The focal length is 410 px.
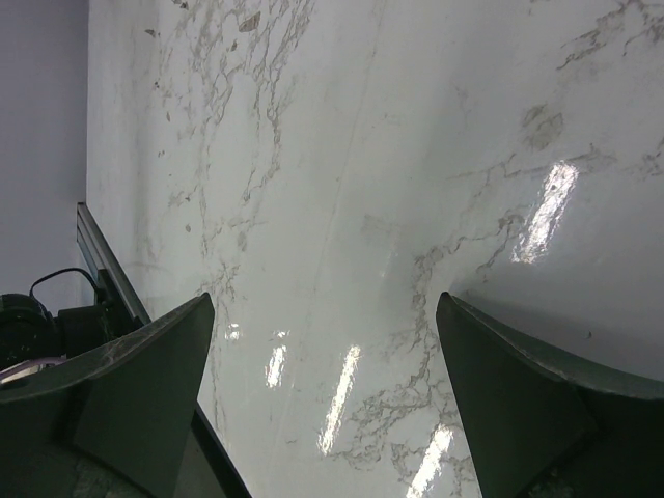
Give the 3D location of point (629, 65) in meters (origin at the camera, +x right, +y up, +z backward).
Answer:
(0.078, 0.048, -0.105)

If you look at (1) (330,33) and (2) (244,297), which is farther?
(2) (244,297)

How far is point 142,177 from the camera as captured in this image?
0.426m

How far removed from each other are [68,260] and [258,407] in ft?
2.192

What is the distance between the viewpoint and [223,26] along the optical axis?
0.271 meters

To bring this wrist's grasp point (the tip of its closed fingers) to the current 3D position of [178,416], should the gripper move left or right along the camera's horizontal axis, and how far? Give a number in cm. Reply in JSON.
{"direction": "left", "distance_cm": 4.2}

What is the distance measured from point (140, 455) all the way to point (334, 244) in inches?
4.96

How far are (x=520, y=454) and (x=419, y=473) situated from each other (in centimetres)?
9.3

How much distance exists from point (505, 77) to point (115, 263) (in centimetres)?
54.9

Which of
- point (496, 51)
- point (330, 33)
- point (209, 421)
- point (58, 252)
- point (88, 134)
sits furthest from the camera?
point (58, 252)

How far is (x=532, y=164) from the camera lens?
0.125 meters

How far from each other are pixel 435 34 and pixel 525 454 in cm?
13.8

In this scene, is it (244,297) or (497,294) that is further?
(244,297)

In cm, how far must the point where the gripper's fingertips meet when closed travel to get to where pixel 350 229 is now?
5.2

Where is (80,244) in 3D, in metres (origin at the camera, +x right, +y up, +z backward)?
(-0.450, 0.010, -0.725)

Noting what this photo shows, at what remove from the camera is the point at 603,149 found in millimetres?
111

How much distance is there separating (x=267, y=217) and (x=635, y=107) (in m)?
0.184

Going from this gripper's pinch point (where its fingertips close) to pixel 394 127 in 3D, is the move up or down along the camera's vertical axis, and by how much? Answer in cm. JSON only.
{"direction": "up", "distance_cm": 7.1}

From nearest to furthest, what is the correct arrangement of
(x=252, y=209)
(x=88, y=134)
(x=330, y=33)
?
(x=330, y=33) → (x=252, y=209) → (x=88, y=134)

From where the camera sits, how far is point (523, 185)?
12.8cm

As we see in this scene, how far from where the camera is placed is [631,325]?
0.109 metres

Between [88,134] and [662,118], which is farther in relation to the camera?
[88,134]

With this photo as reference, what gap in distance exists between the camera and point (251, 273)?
26.4 centimetres

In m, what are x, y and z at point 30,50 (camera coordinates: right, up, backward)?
(-0.433, 0.289, -0.581)

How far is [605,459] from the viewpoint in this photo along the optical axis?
61 millimetres

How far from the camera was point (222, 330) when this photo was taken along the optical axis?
0.994ft

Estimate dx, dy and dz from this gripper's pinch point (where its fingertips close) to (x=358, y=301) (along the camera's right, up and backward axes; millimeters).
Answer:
(15, -3, -40)
